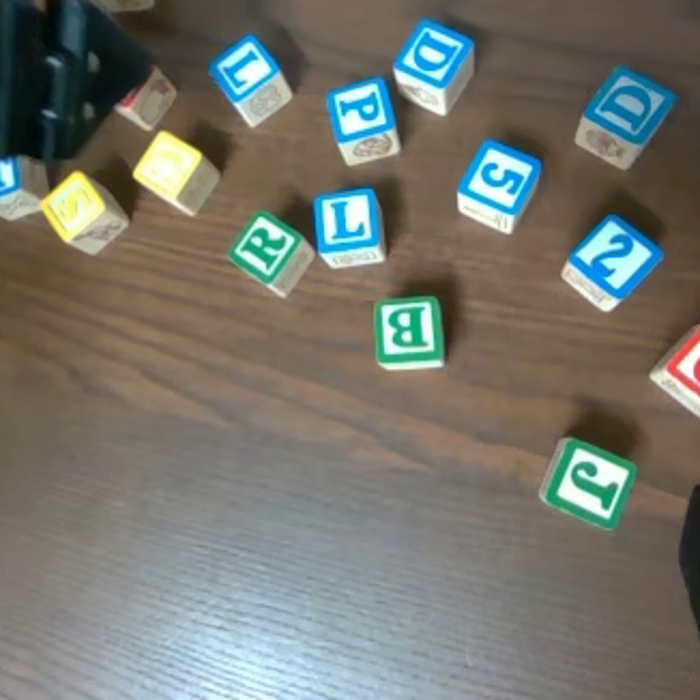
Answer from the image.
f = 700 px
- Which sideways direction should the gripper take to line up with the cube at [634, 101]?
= right
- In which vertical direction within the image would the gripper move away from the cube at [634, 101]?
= down
